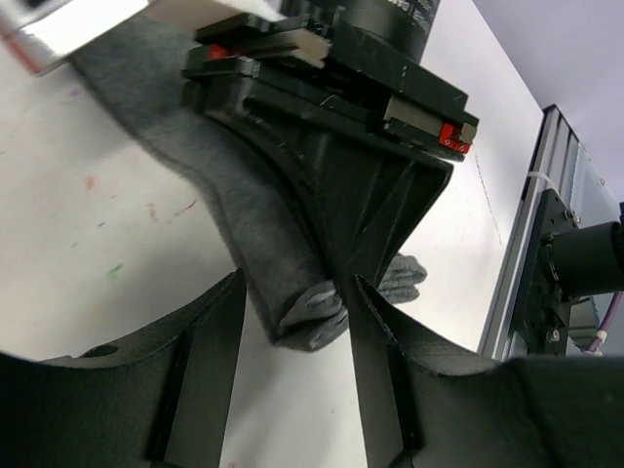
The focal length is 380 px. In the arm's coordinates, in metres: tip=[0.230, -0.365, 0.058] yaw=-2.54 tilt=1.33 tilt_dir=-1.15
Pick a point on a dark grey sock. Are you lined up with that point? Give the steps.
Dark grey sock: at (245, 186)
Spot straight below the gripper: (243, 302)
Offset right in the image ≈ -0.009 m
Offset up in the image ≈ 0.056 m
Image right, in the arm's axes = (cos(yaw), sin(yaw)) = (cos(-2.54), sin(-2.54)) = (-0.824, -0.566)
Image up, in the arm's axes = (-sin(yaw), cos(yaw)) = (0.566, -0.824)
Move = offset right · image right + offset up · image up = -0.009 · (-0.824, -0.566) + 0.056 · (0.566, -0.824) = (0.039, -0.041) m
New position = tip + move = (0.230, -0.365) + (0.039, -0.041) = (0.269, -0.406) m
Length of the move = √(0.039² + (-0.041)²) = 0.057 m
Lined up (within 0.02 m)? 0.057 ≥ 0.02, so no
